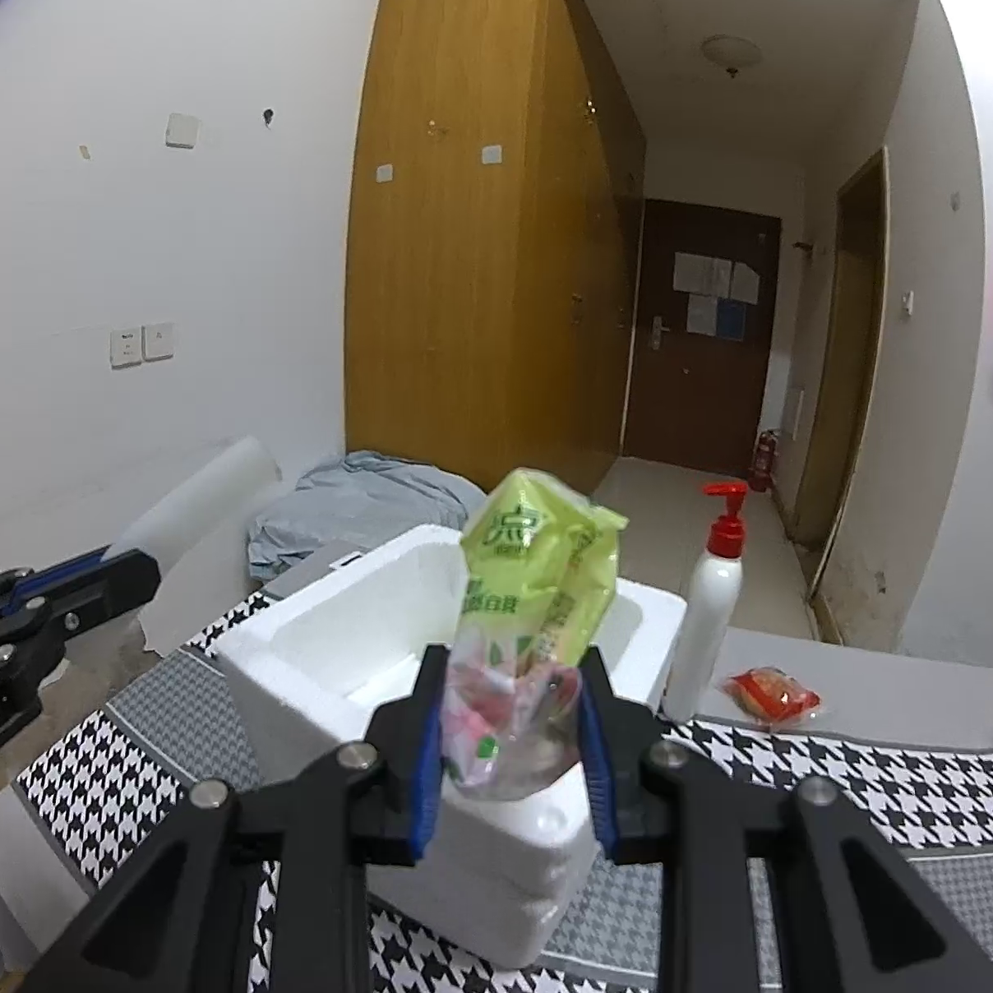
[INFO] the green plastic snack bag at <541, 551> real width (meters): 0.03
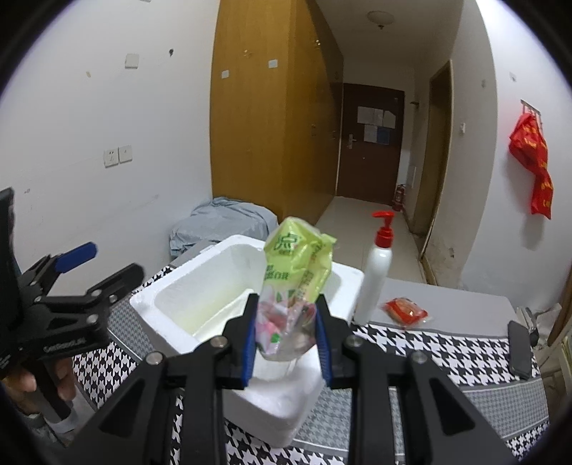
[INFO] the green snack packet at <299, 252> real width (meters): 0.03
